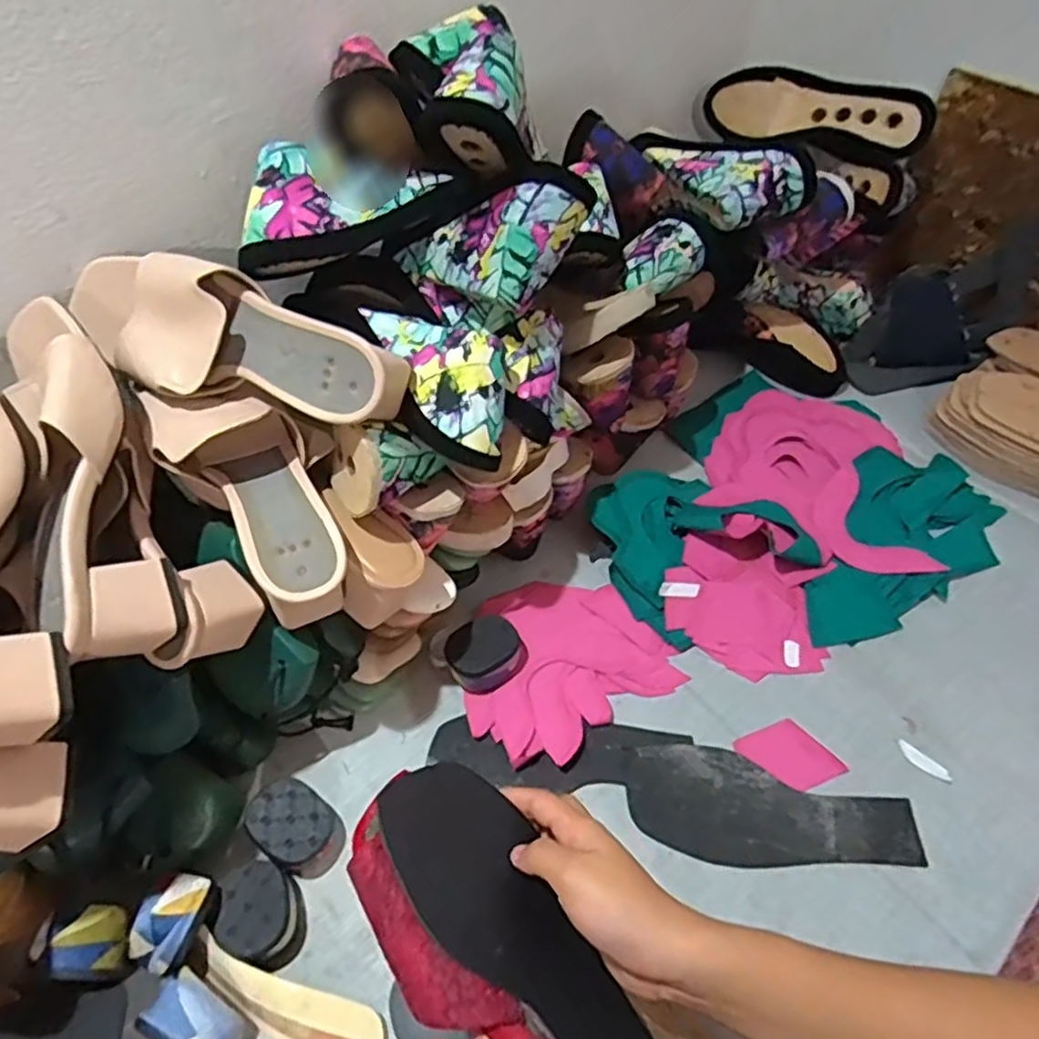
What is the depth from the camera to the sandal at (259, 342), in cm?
48.0
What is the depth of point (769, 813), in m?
0.525
